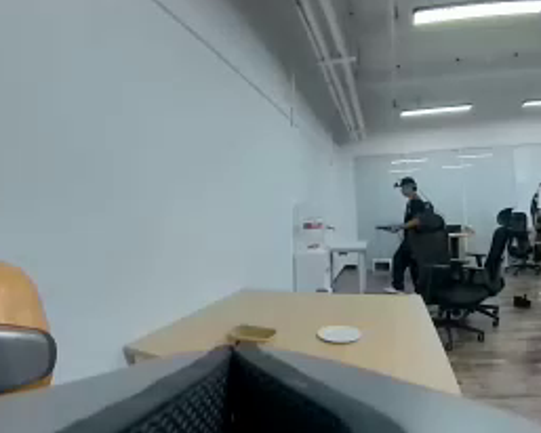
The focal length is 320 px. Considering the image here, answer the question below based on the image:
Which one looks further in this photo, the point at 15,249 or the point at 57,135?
the point at 57,135

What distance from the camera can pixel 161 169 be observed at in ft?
3.762

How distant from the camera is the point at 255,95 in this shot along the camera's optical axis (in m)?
2.082

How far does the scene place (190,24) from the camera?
1.316 m

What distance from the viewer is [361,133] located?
5.249 meters

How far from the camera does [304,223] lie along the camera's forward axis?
2816 millimetres

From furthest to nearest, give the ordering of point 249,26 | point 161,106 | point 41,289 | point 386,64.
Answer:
point 386,64 → point 249,26 → point 161,106 → point 41,289

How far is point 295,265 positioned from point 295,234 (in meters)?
0.280

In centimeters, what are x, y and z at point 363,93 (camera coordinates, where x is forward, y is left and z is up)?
(541.7, -170.7, 219.8)

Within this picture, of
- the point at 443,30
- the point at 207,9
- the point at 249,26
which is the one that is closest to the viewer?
the point at 207,9

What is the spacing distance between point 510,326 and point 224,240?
279.3 cm

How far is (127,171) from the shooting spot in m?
0.981

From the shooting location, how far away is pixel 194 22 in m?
1.347

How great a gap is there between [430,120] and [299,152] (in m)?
3.360

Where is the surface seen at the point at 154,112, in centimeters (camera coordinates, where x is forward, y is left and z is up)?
(110.6, 43.6, 39.2)

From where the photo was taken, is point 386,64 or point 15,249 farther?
point 386,64

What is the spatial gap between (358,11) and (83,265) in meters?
3.829

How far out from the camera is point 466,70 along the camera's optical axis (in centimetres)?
452.4

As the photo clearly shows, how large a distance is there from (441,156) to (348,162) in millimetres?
1629

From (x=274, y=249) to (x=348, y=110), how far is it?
2724 mm

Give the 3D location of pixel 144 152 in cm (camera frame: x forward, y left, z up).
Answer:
(105.6, 44.8, 22.5)

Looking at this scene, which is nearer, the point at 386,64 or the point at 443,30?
the point at 443,30

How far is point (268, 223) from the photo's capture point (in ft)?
7.404
